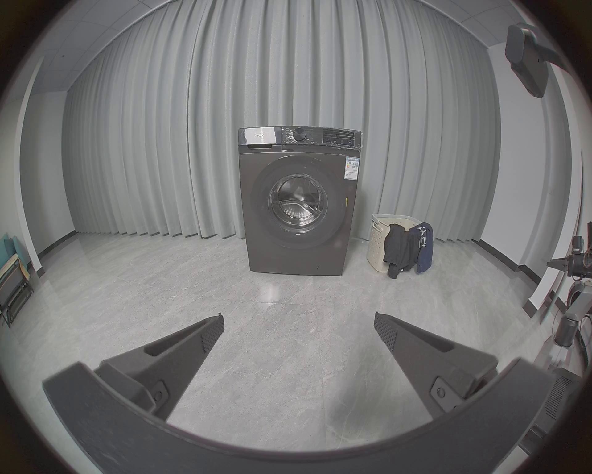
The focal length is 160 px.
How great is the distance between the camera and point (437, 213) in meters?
1.337

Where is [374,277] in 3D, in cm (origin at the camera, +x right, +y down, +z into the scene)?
(52.3, 27.3, 98.5)

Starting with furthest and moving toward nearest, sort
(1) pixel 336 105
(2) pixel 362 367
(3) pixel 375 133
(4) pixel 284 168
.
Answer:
(3) pixel 375 133
(1) pixel 336 105
(4) pixel 284 168
(2) pixel 362 367

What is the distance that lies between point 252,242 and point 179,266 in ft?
2.148

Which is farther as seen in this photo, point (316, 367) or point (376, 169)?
point (376, 169)

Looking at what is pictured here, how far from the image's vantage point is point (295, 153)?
69.3 centimetres

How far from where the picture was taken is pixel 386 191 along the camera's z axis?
1293 mm

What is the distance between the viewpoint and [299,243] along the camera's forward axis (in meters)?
0.871

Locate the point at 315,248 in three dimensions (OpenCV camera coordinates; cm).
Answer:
(11.5, 6.7, 90.7)

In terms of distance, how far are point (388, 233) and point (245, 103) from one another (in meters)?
1.416

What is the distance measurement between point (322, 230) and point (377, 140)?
0.964m

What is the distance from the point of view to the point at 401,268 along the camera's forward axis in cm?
95.2

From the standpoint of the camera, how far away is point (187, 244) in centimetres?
133.6

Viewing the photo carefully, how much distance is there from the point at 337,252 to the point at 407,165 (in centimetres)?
110.1

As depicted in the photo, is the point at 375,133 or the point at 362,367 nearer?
the point at 362,367

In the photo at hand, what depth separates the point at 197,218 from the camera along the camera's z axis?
4.420ft

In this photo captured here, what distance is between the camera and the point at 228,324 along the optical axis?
0.662 meters

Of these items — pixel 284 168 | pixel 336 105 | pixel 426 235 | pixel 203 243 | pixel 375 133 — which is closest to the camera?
pixel 284 168

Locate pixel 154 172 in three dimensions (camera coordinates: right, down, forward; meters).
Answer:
(-1.360, -0.625, 1.171)

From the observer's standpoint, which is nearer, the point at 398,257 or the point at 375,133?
the point at 398,257

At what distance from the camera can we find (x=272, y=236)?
2.874ft

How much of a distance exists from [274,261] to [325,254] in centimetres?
30.8

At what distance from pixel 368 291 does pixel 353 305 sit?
0.164 meters
